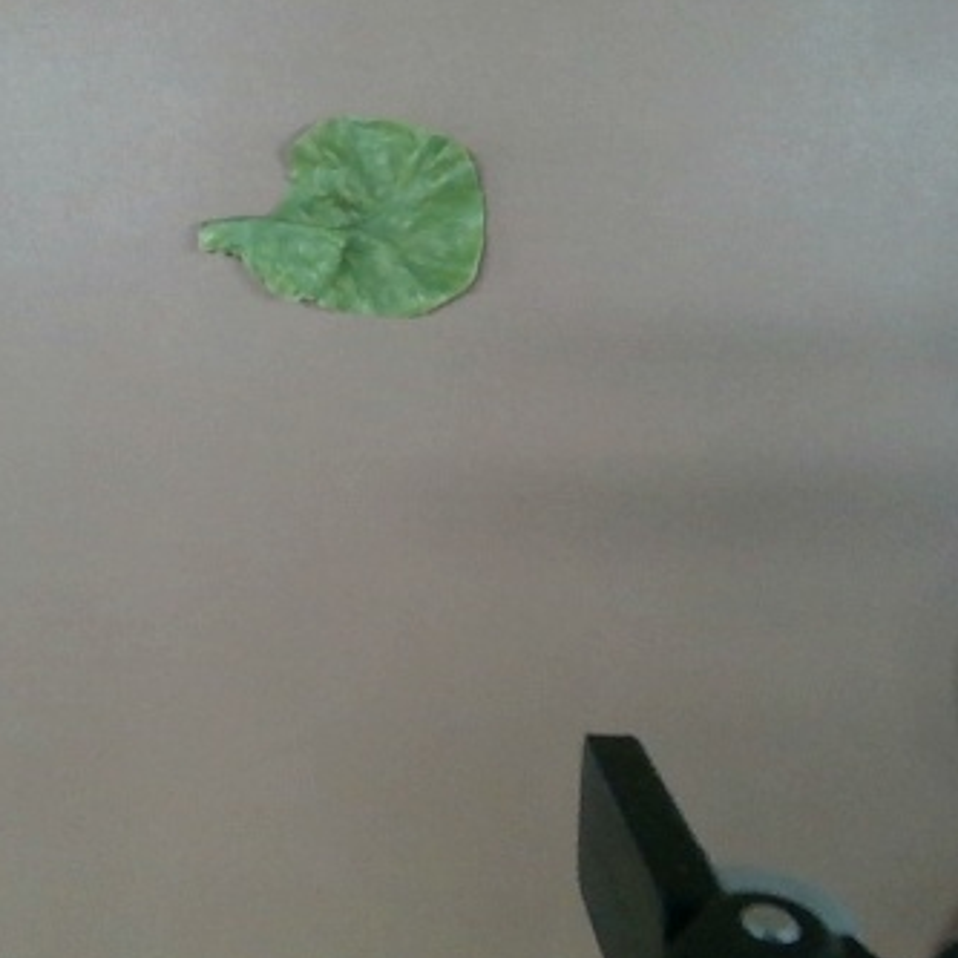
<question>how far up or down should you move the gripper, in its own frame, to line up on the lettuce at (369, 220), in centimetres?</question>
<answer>up by 10.2 cm</answer>
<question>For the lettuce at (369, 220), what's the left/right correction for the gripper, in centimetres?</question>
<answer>right by 3.3 cm</answer>
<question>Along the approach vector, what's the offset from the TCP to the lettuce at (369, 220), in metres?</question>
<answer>around 0.437 m</answer>
